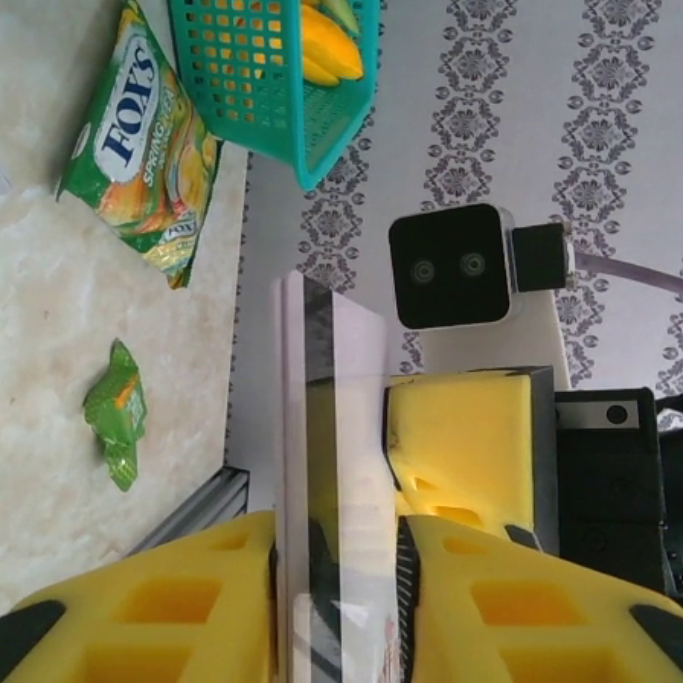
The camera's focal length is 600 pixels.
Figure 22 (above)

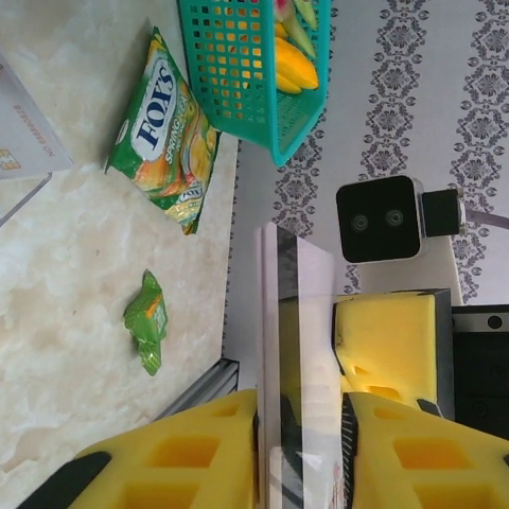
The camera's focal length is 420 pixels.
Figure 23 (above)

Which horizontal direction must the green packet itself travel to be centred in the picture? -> right
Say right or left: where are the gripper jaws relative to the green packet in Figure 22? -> right
